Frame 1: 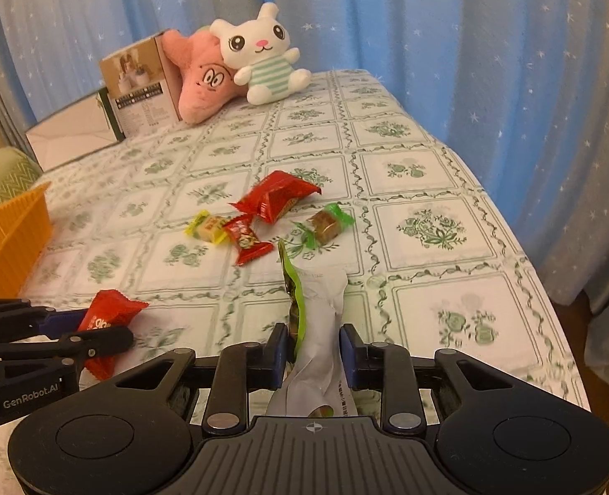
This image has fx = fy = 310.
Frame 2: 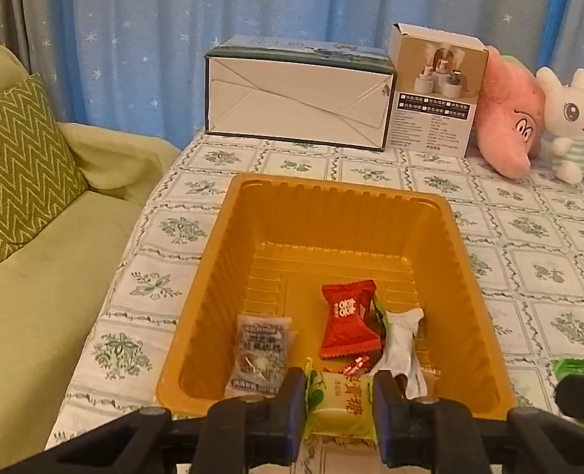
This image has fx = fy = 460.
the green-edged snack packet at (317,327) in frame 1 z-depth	130 mm
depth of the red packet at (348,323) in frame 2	344 mm
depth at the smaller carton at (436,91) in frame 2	631 mm
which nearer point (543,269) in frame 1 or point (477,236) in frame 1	point (477,236) in frame 1
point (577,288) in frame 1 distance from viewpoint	790 mm
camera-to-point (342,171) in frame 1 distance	302 mm
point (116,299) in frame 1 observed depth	186 mm
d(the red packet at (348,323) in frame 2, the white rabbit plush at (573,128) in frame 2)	526 mm
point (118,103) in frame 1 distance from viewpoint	487 mm
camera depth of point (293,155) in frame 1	336 mm
